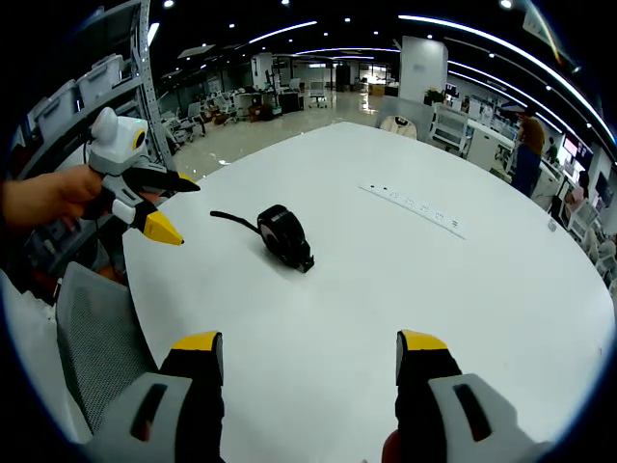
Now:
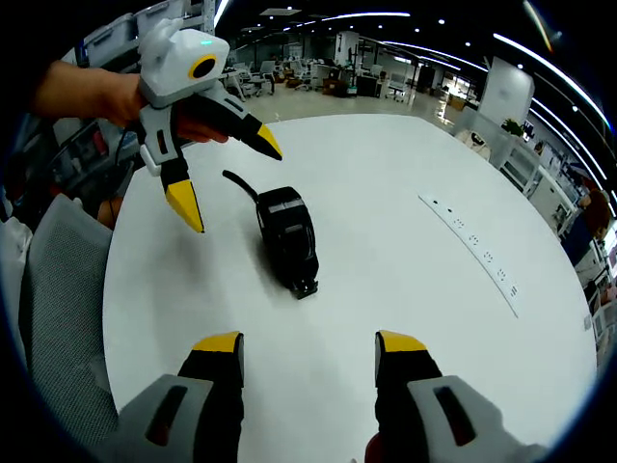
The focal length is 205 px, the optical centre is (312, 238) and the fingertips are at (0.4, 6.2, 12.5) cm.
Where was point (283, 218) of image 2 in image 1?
[282, 222]
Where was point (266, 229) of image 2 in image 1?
[272, 234]
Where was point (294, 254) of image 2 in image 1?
[294, 243]
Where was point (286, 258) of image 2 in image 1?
[290, 248]
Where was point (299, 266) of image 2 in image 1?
[298, 251]
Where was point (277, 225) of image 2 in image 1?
[280, 228]
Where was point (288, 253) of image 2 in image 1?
[291, 243]
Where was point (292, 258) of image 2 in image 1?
[293, 246]
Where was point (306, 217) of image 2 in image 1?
[294, 218]
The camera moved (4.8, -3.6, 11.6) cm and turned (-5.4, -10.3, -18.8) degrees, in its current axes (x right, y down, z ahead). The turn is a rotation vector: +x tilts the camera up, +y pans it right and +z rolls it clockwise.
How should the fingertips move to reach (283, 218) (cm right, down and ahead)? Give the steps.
Same point in image 1: (282, 222)
Lens distortion: small
Corrected for the turn = (282, 222) rotated by (5.4, 10.3, 18.8) degrees = (328, 200)
Shift in x = 328 - 283 = 45 px
Pixels from centre = 328 - 312 = 16 px
Depth = (focal length × move right - pixels from centre × move ahead) / shift = (205 × 4.8 - 16 × 11.6) / 45 = (984 - 185.6) / 45 = 798.4 / 45 = 17.7 cm
Right of the camera = (x - centre x) × depth / focal length = (283 - 312) × 17.7 / 205 = -2.5 cm
Down from the camera = (y - centre y) × depth / focal length = (218 - 238) × 17.7 / 205 = -1.7 cm
From the fingertips = (right, down, depth) - fingertips = (-2.5, -1.7, 17.7) - (0.4, 6.2, 12.5) = (-2.9, -7.9, 5.2) cm
Between the fingers? no
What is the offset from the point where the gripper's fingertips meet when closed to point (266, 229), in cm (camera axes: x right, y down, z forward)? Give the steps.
Same point in image 1: (272, 234)
Lens distortion: small
Corrected for the turn = (272, 234) rotated by (5.4, 10.3, 18.8) degrees = (315, 208)
Shift in x = 315 - 266 = 49 px
Pixels from centre = 315 - 312 = 3 px
Depth = (focal length × move right - pixels from centre × move ahead) / shift = (205 × 4.8 - 3 × 11.6) / 49 = (984 - 34.8) / 49 = 949.2 / 49 = 19.4 cm
Right of the camera = (x - centre x) × depth / focal length = (266 - 312) × 19.4 / 205 = -4.4 cm
Down from the camera = (y - centre y) × depth / focal length = (229 - 238) × 19.4 / 205 = -0.9 cm
From the fingertips = (right, down, depth) - fingertips = (-4.4, -0.9, 19.4) - (0.4, 6.2, 12.5) = (-4.8, -7.1, 6.9) cm
Between the fingers? no
